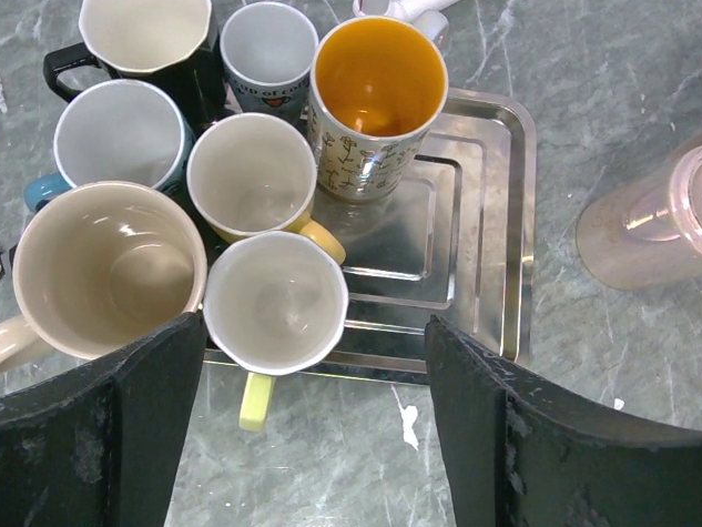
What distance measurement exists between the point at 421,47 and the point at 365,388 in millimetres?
252

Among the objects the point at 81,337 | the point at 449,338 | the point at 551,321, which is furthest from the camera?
the point at 551,321

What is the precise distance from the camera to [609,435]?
0.061 metres

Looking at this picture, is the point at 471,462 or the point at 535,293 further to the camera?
the point at 535,293

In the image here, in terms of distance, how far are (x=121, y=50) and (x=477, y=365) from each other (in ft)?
1.015

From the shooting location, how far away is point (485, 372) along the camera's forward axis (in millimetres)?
96

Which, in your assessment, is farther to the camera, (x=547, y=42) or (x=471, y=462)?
(x=547, y=42)

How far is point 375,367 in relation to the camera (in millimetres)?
376

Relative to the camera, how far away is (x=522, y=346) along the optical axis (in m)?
0.397

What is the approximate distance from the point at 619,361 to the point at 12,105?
556 millimetres

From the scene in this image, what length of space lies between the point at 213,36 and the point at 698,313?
1.483 feet

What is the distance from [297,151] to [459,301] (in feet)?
0.608

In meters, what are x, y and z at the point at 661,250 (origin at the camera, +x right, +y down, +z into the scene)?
(0.216, -0.009, 0.340)

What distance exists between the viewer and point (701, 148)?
1.066 ft

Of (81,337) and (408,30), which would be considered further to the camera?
(408,30)

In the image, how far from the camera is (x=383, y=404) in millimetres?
380

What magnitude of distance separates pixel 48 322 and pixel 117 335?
0.171 ft

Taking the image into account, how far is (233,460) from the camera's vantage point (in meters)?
0.360

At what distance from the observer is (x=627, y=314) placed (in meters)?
0.417

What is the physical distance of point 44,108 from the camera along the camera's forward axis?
395 mm

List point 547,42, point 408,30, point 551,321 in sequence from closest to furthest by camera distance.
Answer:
point 408,30
point 551,321
point 547,42

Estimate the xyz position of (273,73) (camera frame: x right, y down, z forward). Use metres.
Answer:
(-0.059, -0.143, 0.359)

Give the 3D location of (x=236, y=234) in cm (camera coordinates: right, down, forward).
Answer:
(-6.9, -1.7, 28.7)
